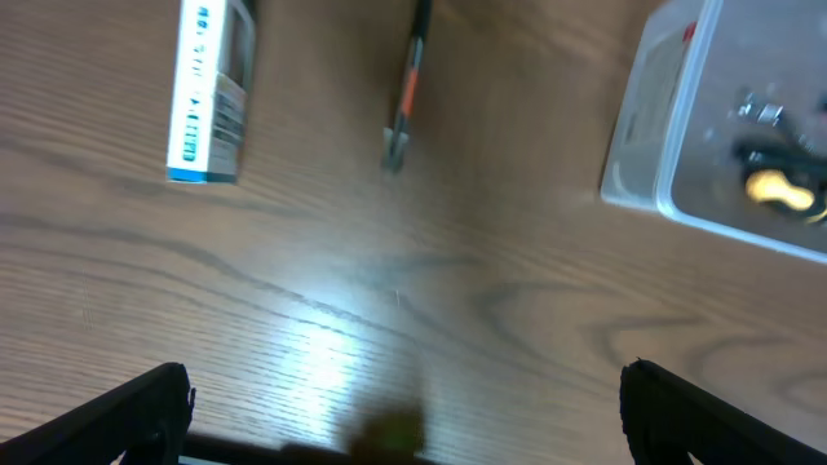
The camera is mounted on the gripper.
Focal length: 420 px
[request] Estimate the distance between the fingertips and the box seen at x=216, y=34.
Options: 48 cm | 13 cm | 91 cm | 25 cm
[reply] 25 cm
